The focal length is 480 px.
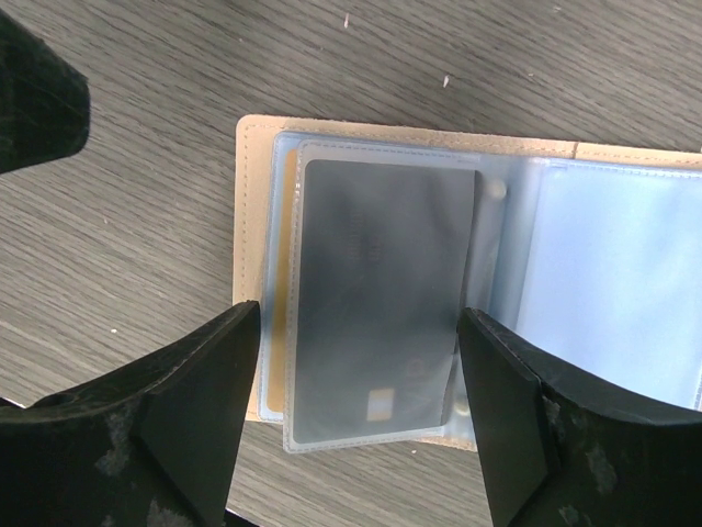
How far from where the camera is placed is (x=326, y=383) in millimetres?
143

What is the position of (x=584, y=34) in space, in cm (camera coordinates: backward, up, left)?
(-13.5, 6.7, -6.8)

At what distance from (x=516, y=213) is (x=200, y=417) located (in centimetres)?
10.1

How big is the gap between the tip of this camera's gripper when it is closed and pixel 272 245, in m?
0.035

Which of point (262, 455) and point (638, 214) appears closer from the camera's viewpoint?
point (638, 214)

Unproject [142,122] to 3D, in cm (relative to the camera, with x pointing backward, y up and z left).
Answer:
(-15.4, 4.6, 6.7)

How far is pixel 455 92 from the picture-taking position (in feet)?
0.467

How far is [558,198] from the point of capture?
0.138 meters

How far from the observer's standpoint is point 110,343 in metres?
0.172

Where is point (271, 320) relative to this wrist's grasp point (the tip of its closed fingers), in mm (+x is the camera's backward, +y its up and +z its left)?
(-8, -1, 27)

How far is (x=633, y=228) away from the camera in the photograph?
0.138 metres

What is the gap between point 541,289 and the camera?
0.142 m

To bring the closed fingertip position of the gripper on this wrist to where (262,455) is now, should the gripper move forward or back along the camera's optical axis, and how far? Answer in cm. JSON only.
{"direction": "forward", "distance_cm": 2.5}

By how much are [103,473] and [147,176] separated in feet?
0.376

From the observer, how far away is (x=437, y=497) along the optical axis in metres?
0.170

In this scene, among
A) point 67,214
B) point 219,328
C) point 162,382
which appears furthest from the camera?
point 67,214

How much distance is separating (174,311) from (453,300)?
3.76 inches

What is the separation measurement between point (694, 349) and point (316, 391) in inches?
4.67

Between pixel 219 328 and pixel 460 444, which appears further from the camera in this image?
pixel 460 444

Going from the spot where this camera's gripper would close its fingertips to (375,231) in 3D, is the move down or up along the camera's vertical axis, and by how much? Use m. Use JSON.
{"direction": "up", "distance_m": 0.026}

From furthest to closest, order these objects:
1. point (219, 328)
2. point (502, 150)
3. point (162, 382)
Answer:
point (502, 150), point (219, 328), point (162, 382)

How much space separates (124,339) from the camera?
17.1cm

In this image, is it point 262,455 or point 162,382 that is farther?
point 262,455

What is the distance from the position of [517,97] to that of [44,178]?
0.513ft

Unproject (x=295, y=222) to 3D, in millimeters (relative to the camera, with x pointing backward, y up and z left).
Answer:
(-135, 12, 16)

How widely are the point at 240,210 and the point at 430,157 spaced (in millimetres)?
64

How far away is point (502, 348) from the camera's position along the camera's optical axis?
105 millimetres
